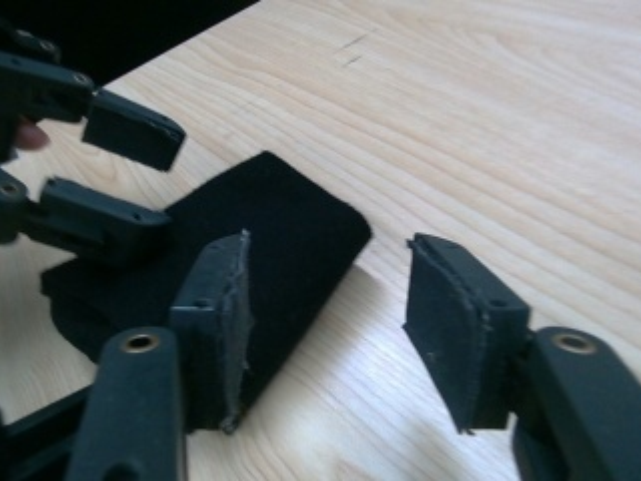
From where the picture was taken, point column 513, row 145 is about 0.210 meters away.
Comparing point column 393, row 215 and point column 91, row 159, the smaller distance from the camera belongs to point column 393, row 215.
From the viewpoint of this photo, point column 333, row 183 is 0.218 meters away.
